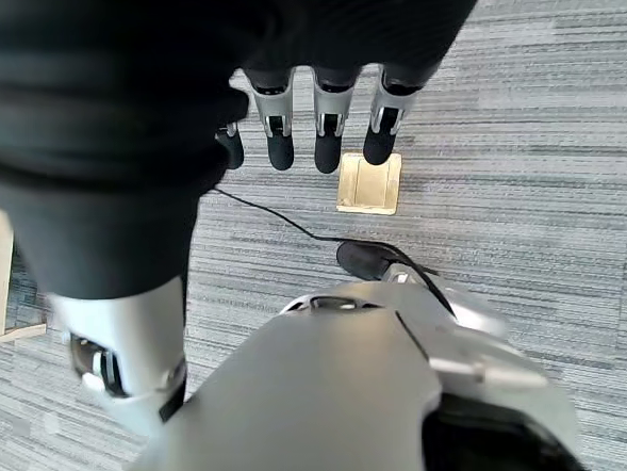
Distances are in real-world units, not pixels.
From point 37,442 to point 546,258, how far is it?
45.41 inches

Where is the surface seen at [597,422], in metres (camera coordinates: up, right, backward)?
(-0.280, 0.426, -0.502)

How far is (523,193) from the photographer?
1.785ft

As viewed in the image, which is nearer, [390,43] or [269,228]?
[390,43]

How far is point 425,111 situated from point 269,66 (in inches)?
22.28

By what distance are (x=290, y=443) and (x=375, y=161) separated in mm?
154

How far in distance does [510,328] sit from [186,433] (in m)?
0.586

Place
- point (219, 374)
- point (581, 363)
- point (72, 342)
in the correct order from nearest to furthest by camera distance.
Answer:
point (72, 342), point (219, 374), point (581, 363)

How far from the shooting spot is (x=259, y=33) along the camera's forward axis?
0.193 feet

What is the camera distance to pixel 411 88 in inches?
5.28

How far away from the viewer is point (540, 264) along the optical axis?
532mm

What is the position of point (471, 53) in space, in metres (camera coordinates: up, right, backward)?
(0.300, 0.260, -0.577)

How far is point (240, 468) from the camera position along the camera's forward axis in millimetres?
59

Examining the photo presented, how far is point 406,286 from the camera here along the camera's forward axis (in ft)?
0.627

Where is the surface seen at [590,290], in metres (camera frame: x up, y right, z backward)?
(-0.083, 0.414, -0.513)

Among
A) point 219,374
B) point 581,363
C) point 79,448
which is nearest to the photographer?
point 219,374

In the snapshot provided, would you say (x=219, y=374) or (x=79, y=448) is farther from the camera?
(x=79, y=448)

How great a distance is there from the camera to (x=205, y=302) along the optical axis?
2.131ft

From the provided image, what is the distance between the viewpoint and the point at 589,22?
536mm

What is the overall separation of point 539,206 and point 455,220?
0.122 metres

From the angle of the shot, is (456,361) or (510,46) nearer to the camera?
(456,361)

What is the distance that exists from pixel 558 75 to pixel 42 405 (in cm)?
124.1

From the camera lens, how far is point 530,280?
0.534 m
